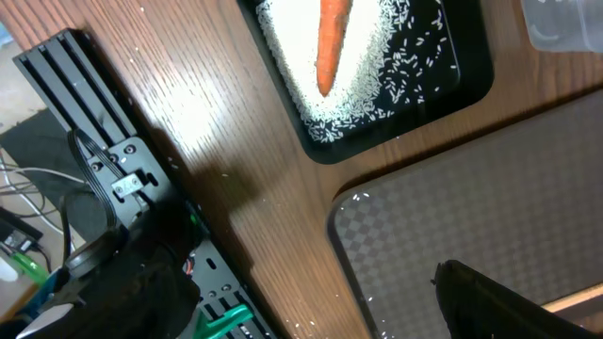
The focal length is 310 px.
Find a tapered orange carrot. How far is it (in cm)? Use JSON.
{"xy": [332, 38], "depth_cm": 27.3}
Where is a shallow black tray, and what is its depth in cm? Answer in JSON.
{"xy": [468, 79], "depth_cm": 30.2}
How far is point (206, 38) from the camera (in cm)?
28.8
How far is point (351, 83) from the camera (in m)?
0.30
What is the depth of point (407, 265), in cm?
38.3
